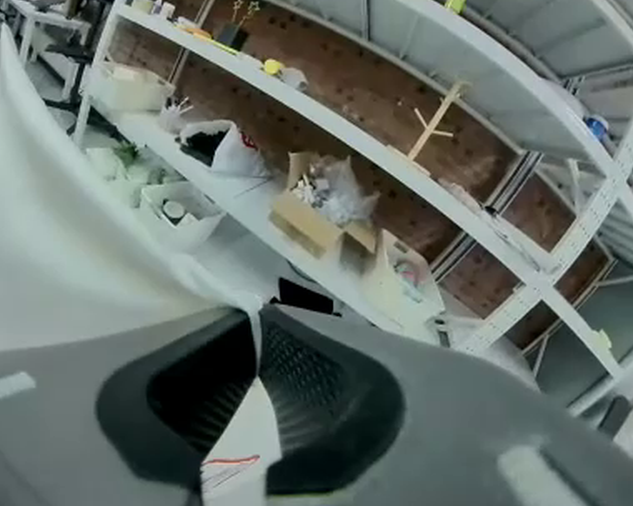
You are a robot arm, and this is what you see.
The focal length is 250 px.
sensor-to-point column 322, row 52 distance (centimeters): 102.2
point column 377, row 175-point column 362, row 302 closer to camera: point column 362, row 302
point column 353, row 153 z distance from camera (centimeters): 125.5
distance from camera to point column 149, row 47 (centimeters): 109.6
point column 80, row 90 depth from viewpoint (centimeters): 114.1
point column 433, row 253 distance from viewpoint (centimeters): 142.4
